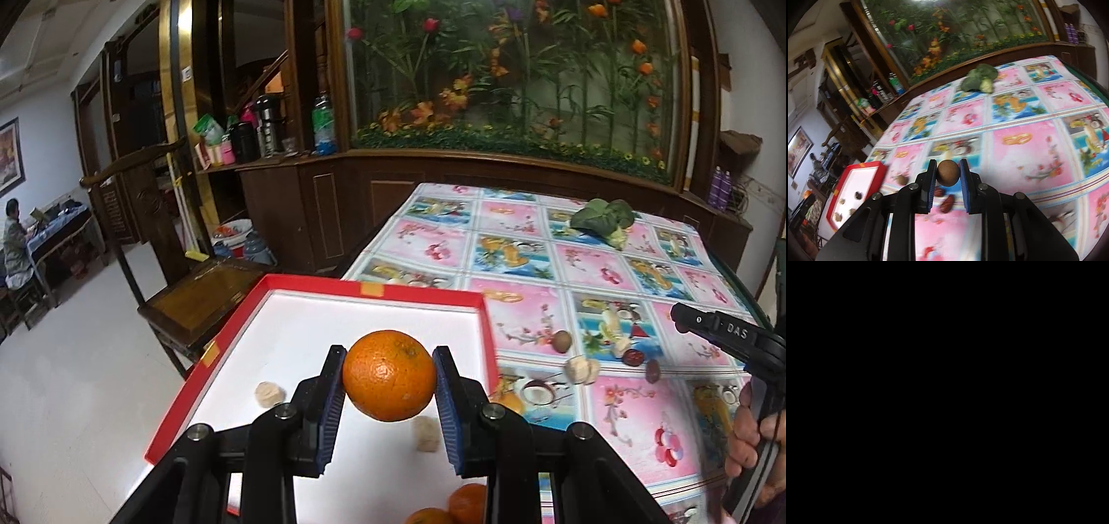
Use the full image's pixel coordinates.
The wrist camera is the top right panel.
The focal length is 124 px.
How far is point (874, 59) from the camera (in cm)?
122.3
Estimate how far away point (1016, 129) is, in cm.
20.0
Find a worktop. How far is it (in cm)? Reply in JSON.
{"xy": [1029, 144], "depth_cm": 16.5}
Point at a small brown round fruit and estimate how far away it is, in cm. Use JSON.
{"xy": [948, 173], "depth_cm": 10.3}
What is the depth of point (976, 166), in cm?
19.0
